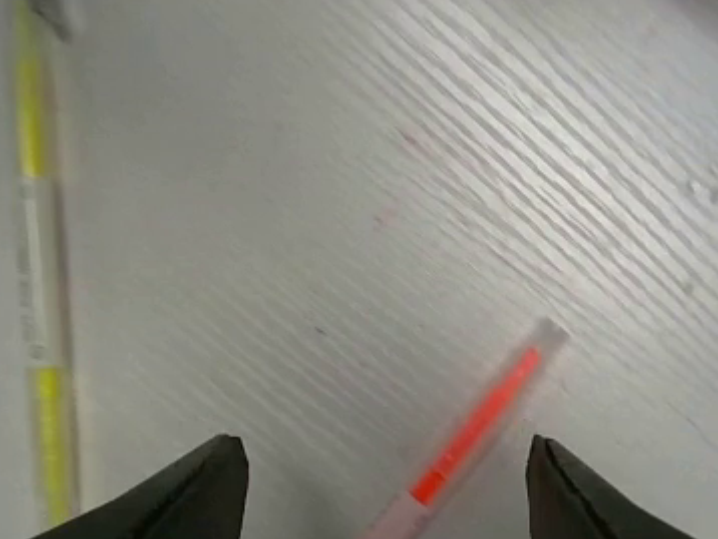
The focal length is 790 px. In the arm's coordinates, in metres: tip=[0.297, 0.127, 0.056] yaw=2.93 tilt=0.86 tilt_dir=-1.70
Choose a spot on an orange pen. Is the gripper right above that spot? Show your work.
Orange pen: pixel (418, 527)
Where the gripper would land: (410, 429)
Error right in the picture ≈ 0.002 m
Error up in the picture ≈ -0.025 m
Picture right, in the arm's axes = (cos(yaw), sin(yaw)) = (cos(2.93), sin(2.93)) = (-0.978, 0.210)
Picture up, in the arm's axes = (-sin(yaw), cos(yaw)) = (-0.210, -0.978)
Move = error right · picture right + error up · picture up = 0.002 · (-0.978, 0.210) + (-0.025) · (-0.210, -0.978) = (0.003, 0.025) m
New position = tip + move = (0.297, 0.127) + (0.003, 0.025) = (0.300, 0.152) m
Distance to move = √(0.003² + 0.025²) = 0.025 m
Lined up (within 0.02 m)? 0.025 ≥ 0.02, so no
